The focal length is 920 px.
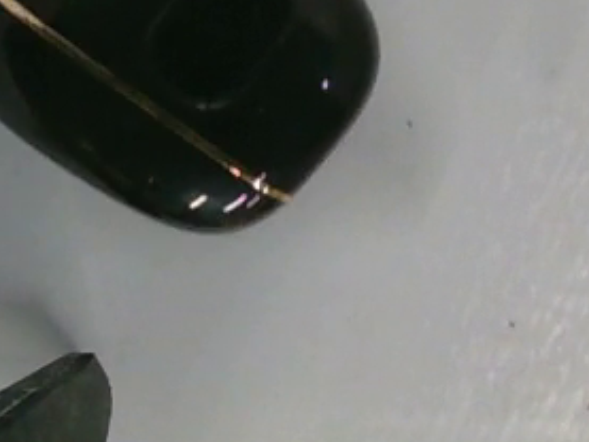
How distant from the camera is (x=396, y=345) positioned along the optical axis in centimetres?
17.2

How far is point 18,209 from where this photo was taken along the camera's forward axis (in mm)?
142

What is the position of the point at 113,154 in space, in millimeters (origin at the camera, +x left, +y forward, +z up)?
(23, 122, 9)

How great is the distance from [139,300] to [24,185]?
0.03 meters

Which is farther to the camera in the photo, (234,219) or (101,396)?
(101,396)

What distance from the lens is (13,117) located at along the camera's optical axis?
0.12 meters

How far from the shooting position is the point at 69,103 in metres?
0.12

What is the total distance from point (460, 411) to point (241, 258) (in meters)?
0.06

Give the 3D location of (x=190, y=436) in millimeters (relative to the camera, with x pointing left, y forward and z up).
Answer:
(19, 168, -39)

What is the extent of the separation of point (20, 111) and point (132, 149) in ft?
0.05

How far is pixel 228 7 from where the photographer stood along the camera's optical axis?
0.12 meters

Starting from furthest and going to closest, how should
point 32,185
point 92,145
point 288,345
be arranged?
point 288,345
point 32,185
point 92,145

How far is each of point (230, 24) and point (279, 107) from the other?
0.042 feet

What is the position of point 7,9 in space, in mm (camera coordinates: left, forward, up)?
(34, 112, 25)

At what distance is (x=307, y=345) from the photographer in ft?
0.55

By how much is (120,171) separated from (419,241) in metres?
0.06

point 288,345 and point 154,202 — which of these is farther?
point 288,345

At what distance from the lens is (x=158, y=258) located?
15.1 cm

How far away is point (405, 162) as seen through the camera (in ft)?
0.51

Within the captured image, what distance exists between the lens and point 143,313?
0.507 ft

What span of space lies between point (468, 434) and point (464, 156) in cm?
6.3

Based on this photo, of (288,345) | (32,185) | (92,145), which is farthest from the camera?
(288,345)

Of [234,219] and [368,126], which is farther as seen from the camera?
[368,126]
